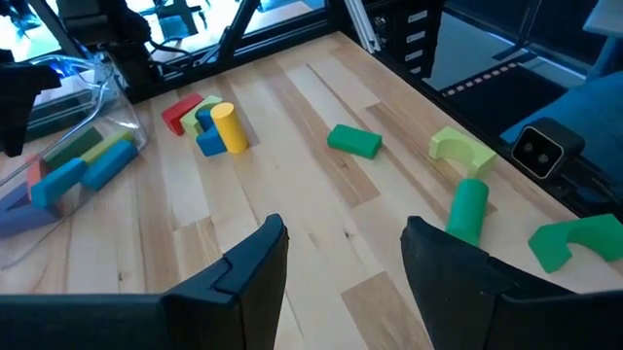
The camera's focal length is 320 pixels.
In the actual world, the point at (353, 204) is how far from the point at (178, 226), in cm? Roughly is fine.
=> 19 cm
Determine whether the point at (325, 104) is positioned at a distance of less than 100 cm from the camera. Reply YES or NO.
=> YES
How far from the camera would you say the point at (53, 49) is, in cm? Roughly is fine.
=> 162 cm
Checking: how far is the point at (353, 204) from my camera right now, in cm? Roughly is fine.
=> 33 cm
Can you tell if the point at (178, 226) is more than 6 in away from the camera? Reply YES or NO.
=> YES
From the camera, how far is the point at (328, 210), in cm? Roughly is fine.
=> 33 cm
